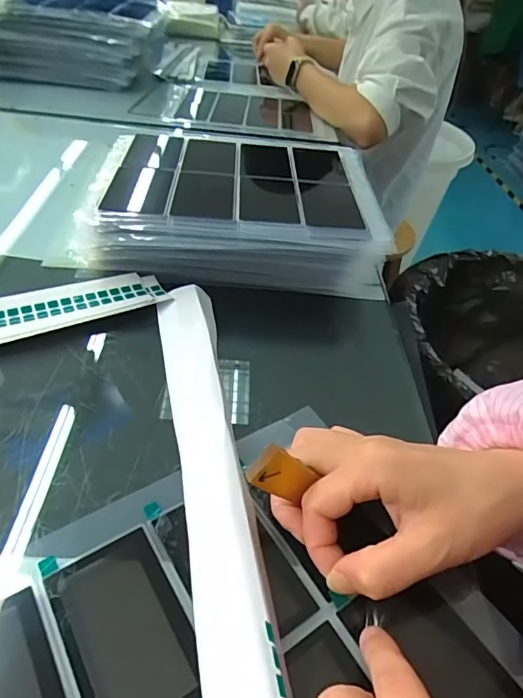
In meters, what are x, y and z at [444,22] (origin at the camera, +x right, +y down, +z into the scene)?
(0.306, -0.545, 0.774)

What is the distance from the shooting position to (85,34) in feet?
2.56

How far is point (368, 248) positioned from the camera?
1.260 feet

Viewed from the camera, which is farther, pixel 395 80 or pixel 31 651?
pixel 395 80

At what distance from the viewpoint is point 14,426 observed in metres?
0.30

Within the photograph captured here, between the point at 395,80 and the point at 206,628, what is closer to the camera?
the point at 206,628

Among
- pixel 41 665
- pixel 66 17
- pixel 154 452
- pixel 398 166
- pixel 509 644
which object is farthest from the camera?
pixel 398 166

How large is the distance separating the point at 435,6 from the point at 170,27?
82.3cm

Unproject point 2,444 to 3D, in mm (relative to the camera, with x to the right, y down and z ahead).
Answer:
(-161, 59, 288)

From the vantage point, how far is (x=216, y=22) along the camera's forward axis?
51.64 inches

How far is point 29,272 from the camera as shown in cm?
43.8

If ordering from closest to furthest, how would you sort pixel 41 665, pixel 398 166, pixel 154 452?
1. pixel 41 665
2. pixel 154 452
3. pixel 398 166

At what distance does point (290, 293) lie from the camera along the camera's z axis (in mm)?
429

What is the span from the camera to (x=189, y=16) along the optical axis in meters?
1.29

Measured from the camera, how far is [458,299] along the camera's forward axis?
0.94m

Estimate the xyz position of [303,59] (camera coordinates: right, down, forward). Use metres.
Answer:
(0.078, -0.533, 0.852)

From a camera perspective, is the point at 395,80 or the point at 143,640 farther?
the point at 395,80

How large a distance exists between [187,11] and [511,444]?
4.901ft

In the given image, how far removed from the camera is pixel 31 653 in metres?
0.21

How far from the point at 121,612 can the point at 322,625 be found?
0.321ft

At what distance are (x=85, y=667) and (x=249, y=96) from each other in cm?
90.4

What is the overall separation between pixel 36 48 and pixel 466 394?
35.75 inches

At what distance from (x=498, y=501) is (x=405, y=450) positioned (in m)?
0.05
